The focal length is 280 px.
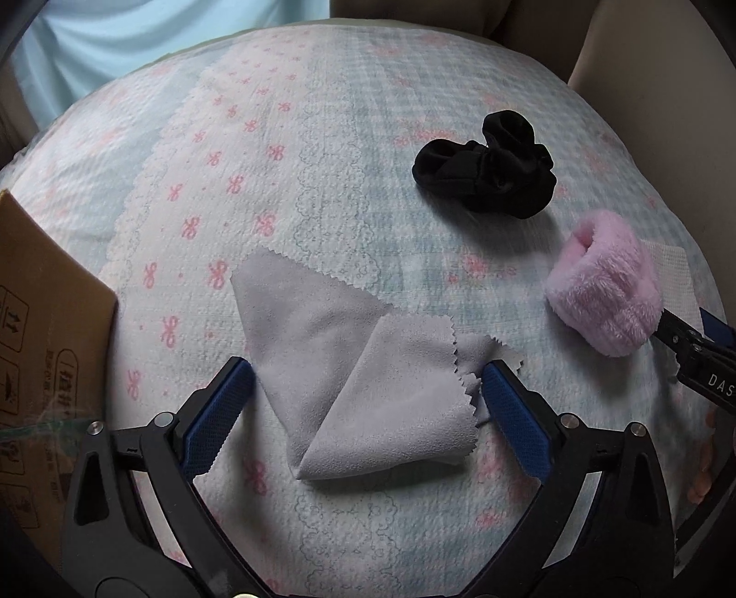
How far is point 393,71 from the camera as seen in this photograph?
0.228m

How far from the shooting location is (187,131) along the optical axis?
0.180 meters

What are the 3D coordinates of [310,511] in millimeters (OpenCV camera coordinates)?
(-23, 90, 82)

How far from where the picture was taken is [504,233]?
0.141m

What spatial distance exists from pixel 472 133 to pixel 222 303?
200 mm

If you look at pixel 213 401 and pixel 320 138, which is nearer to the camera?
pixel 213 401

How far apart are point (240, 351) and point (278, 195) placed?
87 millimetres

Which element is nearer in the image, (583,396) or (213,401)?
(213,401)

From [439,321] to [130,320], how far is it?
0.520 ft

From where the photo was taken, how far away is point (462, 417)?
77 mm

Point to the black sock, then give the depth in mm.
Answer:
(485, 177), 117 mm

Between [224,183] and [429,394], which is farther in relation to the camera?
[224,183]

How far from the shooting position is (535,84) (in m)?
0.256

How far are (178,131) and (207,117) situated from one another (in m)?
0.030

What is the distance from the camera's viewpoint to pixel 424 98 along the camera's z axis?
0.666ft

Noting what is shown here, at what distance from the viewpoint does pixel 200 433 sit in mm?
65

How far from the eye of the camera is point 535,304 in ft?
0.403

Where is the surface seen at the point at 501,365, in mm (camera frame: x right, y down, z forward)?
(52, 33, 99)
